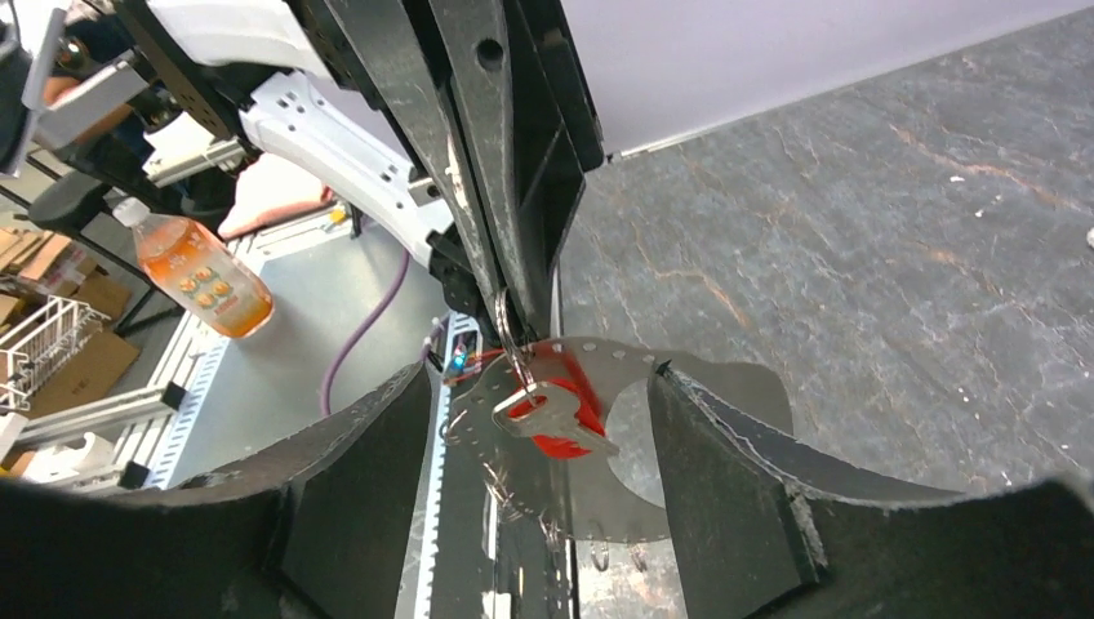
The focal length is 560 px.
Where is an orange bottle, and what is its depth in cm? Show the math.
Pixel: (187, 263)
Endpoints: (164, 292), (216, 238)
Size in pixels = sqrt((216 - 164)^2 + (292 - 238)^2) = 75 px
Actual size: about 8.5 cm
Depth = focal length * actual size / size in pixels = 560 * 8.5 / 75 = 63.5 cm
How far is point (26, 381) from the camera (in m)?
2.013
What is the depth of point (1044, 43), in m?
0.563
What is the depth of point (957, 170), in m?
0.504
